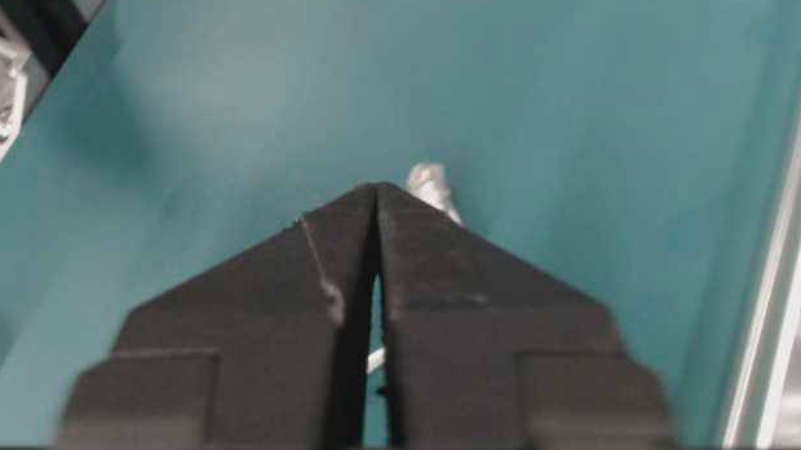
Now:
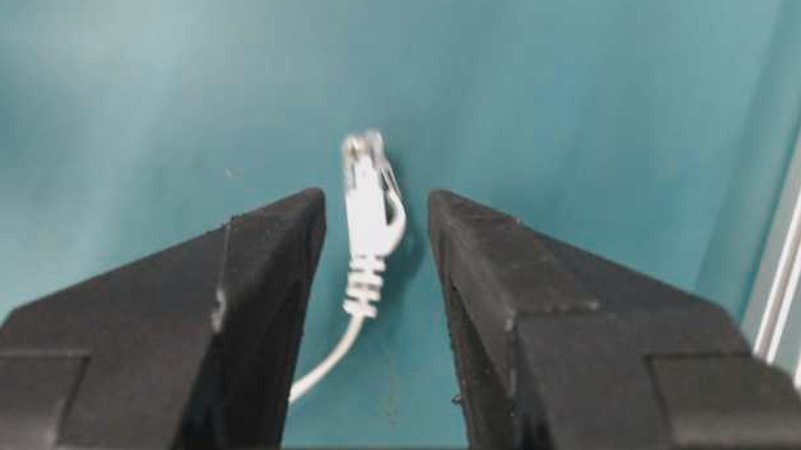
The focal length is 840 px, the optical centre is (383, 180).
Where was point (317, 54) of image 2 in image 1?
[396, 110]
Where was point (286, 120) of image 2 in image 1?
[369, 157]
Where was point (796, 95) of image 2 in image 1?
[779, 154]
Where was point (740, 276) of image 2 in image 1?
[741, 292]
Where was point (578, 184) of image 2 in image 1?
[603, 215]
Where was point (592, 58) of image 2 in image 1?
[613, 121]
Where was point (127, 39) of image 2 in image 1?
[249, 93]
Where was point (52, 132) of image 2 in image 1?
[185, 158]
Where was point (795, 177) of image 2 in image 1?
[781, 214]
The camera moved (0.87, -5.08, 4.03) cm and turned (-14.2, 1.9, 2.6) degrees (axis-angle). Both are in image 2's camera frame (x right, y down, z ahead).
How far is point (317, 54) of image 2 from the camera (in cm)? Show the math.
Same point in image 1: (396, 110)
Lens distortion: small
Without the rotation = (396, 110) rotated by (14.2, -1.9, -2.6) degrees = (360, -109)
Parallax in y = -109 - 54 = -163 px
Pixels from centre = -109 - 180 = -289 px
Depth = (focal length × move down - pixels from centre × move ahead) / parallax = (840 × (-5.08) - (-289) × 4.03) / (-163) = (-4267.2 - (-1164.67)) / (-163) = -3102.53 / (-163) = 19.0 cm
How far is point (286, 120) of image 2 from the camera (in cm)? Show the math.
Same point in image 1: (369, 157)
Lens distortion: small
Without the rotation = (369, 157) rotated by (14.2, -1.9, -2.6) degrees = (334, -56)
Parallax in y = -56 - 120 = -176 px
Pixels from centre = -56 - 180 = -236 px
Depth = (focal length × move down - pixels from centre × move ahead) / parallax = (840 × (-5.08) - (-236) × 4.03) / (-176) = (-4267.2 - (-951.08)) / (-176) = -3316.12 / (-176) = 18.8 cm
